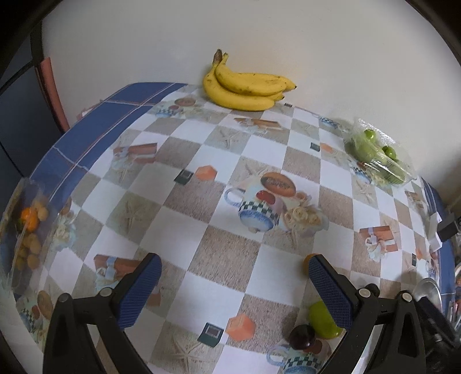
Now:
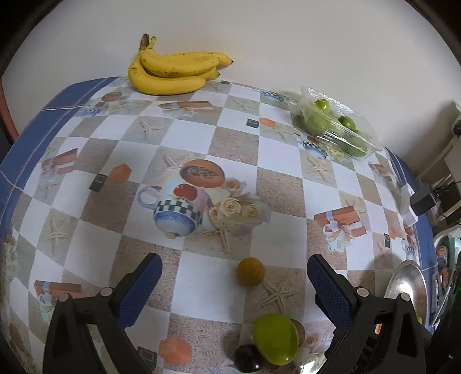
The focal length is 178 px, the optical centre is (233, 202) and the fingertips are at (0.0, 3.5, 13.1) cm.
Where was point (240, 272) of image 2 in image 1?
[303, 265]
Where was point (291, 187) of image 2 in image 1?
[344, 204]
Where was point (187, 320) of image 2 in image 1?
[257, 301]
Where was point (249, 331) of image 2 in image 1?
[304, 315]
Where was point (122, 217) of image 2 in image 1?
[209, 209]
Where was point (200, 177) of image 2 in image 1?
[277, 187]
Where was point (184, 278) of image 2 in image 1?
[261, 265]
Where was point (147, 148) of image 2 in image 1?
[230, 155]
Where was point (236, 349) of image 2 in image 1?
[292, 330]
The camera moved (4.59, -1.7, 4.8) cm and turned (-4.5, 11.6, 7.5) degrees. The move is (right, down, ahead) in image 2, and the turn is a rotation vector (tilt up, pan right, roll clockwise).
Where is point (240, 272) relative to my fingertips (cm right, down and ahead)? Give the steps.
Same point in image 1: (303, 265)
Lens distortion: too large to triangulate
Depth ≈ 14.9 cm
Right of the camera ≈ 0.6 cm
Down from the camera ≈ 6.1 cm
Offset = (right, down, depth) - fingertips = (0.6, 6.1, 14.9) - (0.0, 3.5, 13.1) = (0.6, 2.6, 1.8) cm
Between the fingers? no
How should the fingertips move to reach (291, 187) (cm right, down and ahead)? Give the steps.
Same point in image 1: (344, 204)
Lens distortion: too large to triangulate
Depth ≈ 22.5 cm
Right of the camera ≈ 7.7 cm
Down from the camera ≈ -2.0 cm
Offset = (right, down, depth) - fingertips = (7.7, -2.0, 22.5) - (0.0, 3.5, 13.1) = (7.7, -5.5, 9.4) cm
Between the fingers? no
